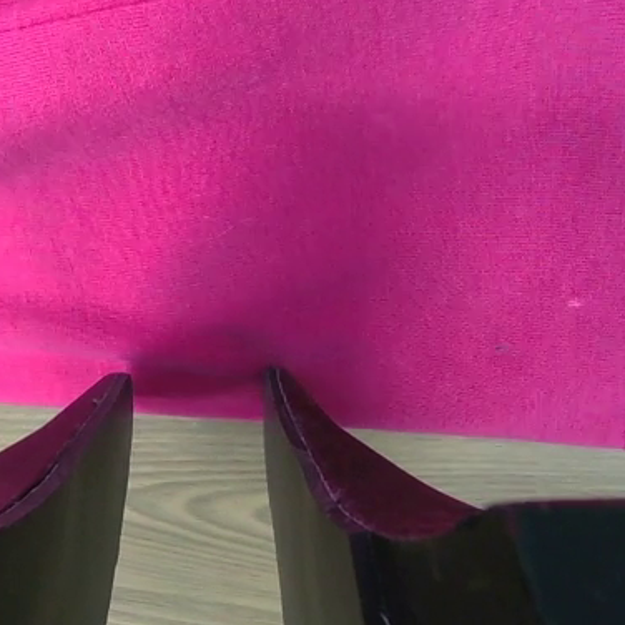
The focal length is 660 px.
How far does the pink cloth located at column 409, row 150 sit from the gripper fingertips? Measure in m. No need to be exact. 0.07 meters
